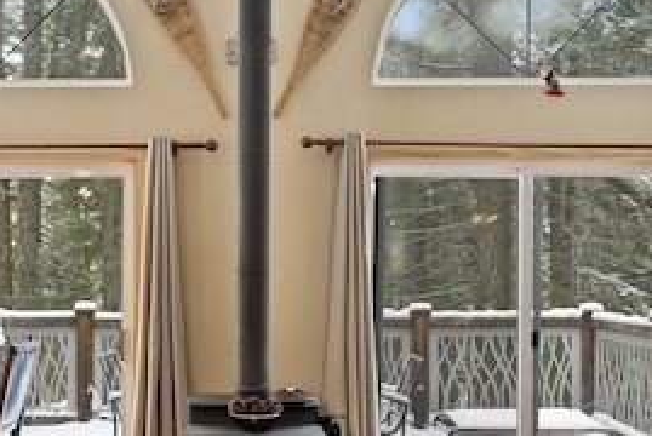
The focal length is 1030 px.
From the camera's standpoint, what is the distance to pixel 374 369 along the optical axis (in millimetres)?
5248

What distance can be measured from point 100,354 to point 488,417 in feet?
6.85

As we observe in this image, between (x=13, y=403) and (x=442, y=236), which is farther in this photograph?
(x=442, y=236)

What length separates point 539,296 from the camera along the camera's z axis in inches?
219

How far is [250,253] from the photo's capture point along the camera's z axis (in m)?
4.76

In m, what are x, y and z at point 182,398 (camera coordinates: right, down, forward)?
(-0.72, 0.90, 5.14)

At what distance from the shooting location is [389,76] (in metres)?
5.46

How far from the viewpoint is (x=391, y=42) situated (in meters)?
5.46

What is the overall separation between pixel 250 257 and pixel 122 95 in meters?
1.21

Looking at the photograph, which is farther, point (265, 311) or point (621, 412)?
point (621, 412)

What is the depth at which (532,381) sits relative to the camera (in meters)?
5.55

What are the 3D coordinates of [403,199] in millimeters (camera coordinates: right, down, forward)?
(406, -100, 5540)

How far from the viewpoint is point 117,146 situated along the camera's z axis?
17.2ft

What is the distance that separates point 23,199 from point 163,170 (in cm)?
87

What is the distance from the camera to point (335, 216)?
5264 mm

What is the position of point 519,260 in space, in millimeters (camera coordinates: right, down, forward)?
(1011, 220, 5553)

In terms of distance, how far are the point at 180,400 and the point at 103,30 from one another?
1.98 meters

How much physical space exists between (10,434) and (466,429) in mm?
2384

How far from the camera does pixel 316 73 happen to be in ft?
17.5

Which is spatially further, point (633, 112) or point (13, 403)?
point (633, 112)

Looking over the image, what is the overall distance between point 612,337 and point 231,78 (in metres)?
2.43
